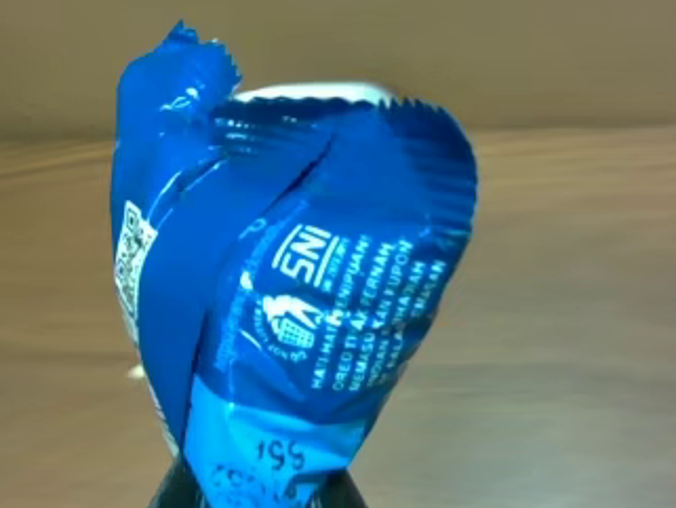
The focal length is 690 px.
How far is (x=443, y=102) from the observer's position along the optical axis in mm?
442

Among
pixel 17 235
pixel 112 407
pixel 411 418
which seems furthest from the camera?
pixel 17 235

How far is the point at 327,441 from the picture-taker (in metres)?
0.074

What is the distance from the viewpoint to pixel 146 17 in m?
0.401

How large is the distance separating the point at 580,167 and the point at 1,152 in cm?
40.7

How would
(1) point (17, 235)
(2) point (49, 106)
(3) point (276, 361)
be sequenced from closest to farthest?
(3) point (276, 361) < (1) point (17, 235) < (2) point (49, 106)

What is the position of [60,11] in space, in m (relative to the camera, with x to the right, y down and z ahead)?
(-0.173, -0.151, 0.403)

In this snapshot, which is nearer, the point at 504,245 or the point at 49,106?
the point at 504,245

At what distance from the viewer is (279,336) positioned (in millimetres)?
68

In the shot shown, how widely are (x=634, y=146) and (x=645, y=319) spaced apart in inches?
4.35

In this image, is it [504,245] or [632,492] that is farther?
[504,245]

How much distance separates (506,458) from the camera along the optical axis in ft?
1.086

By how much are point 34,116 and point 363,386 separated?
496 mm

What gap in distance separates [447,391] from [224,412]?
29.3 cm

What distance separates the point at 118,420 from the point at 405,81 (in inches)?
10.37

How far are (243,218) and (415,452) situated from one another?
0.952ft

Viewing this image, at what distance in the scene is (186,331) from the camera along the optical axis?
0.072m

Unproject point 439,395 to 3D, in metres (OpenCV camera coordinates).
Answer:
(0.049, 0.070, 0.351)

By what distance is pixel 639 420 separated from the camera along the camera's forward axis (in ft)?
1.090

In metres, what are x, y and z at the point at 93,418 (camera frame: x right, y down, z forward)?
(-0.137, 0.092, 0.370)

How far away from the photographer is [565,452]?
0.329m

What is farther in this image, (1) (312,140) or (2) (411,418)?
(2) (411,418)

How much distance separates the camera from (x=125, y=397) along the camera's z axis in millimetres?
374
